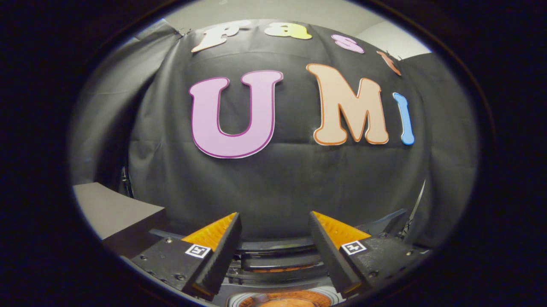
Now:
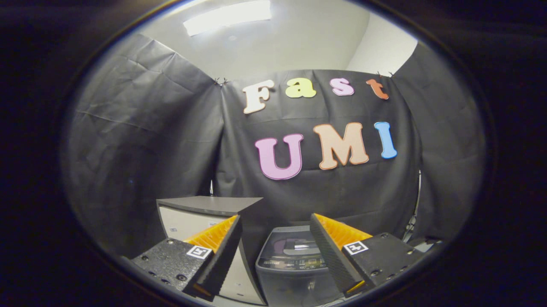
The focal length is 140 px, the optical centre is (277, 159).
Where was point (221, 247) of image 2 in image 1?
on the gripper
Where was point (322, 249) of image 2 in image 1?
on the gripper
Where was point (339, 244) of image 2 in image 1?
on the gripper
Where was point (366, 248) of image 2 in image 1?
on the gripper
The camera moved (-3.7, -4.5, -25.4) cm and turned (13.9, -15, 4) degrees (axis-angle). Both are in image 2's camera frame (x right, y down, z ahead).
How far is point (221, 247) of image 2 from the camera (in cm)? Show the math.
Match in image 1: it moves with the camera, so can't triangulate
Depth ≈ 7.7 cm
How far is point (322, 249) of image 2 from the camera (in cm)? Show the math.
Match in image 1: it moves with the camera, so can't triangulate
Depth ≈ 9.1 cm
